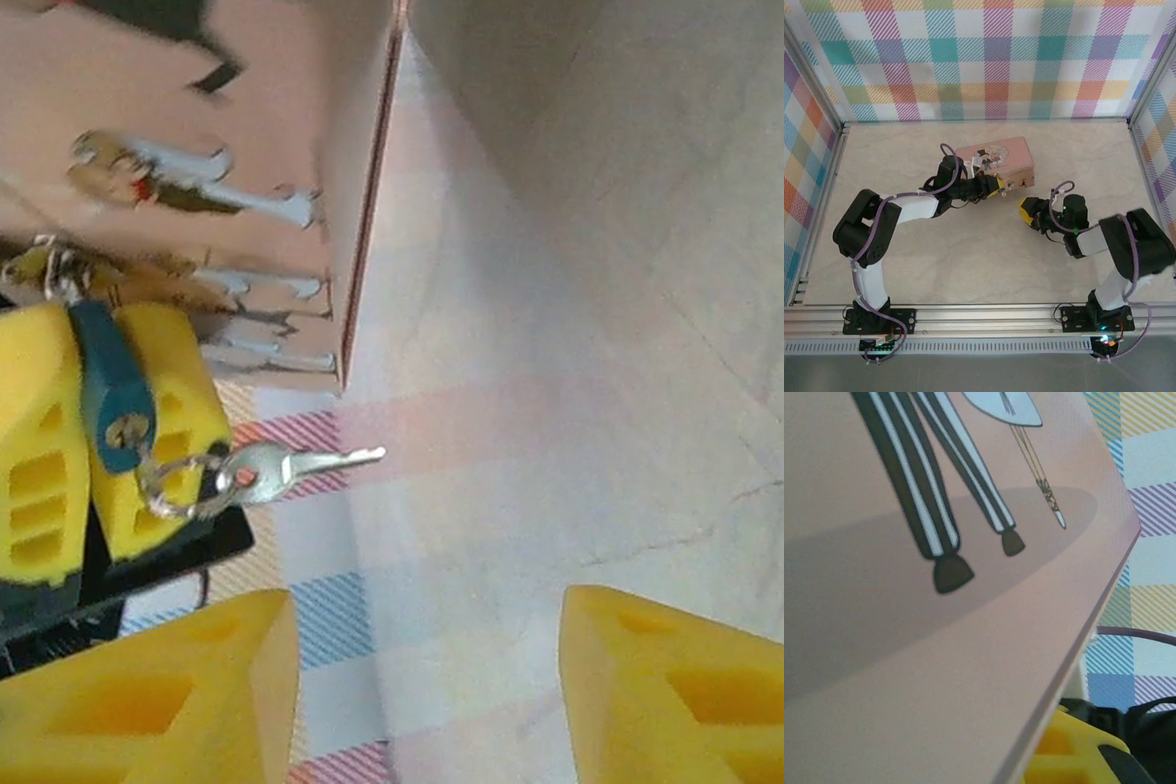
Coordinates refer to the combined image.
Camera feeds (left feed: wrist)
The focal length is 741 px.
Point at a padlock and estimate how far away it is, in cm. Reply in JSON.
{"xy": [109, 386], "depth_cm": 13.0}
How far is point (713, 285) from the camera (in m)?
0.15
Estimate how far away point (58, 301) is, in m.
0.14
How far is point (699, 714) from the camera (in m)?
0.07
